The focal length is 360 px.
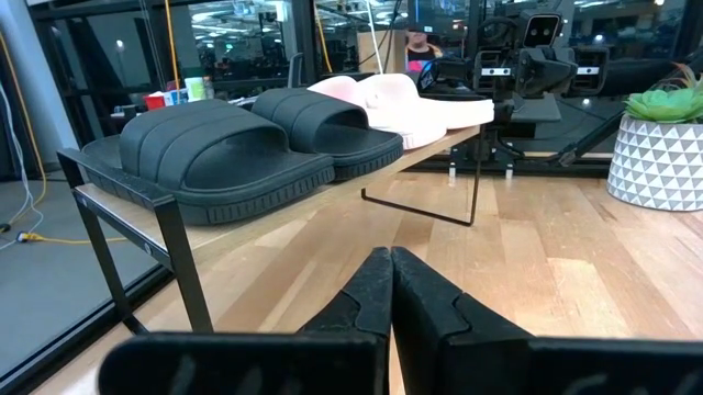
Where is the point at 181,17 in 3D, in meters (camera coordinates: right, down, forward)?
(-1.680, -1.800, 3.425)

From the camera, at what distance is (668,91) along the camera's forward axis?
1.748 ft

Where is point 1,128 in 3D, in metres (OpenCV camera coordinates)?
(-3.550, -0.735, 3.548)

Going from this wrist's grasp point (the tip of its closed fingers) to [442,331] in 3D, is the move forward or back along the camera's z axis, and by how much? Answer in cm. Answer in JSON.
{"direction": "back", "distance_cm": 5.0}

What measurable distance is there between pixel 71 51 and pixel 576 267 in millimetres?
5669

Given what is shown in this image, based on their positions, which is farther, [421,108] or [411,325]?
[421,108]

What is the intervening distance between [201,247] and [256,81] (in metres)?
3.670

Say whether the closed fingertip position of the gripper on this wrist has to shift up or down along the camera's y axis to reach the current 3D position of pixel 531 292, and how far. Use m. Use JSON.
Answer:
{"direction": "down", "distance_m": 0.076}

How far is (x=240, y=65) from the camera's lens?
3.498m

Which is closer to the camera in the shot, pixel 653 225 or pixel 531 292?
pixel 531 292

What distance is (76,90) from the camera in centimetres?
445.6

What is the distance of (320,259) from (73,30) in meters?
5.377

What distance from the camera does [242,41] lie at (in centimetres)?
342.1

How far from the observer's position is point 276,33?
3.358 meters

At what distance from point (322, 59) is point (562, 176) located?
88.9cm

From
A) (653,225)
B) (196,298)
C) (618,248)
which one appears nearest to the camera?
(196,298)

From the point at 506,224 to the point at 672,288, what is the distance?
19.6cm

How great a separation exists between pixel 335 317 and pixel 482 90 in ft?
1.738

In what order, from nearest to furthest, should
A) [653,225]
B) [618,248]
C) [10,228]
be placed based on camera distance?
[618,248] → [653,225] → [10,228]

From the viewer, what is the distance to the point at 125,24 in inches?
158.13

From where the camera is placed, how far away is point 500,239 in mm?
478

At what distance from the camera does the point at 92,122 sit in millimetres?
4579

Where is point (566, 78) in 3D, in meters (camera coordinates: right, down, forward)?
(0.273, -0.159, 0.455)

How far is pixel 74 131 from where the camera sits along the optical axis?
4.611 m

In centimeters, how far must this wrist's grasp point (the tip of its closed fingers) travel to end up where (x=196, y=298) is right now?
15.0

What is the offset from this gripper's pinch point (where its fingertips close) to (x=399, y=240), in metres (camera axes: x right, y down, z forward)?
(0.052, 0.035, 0.383)
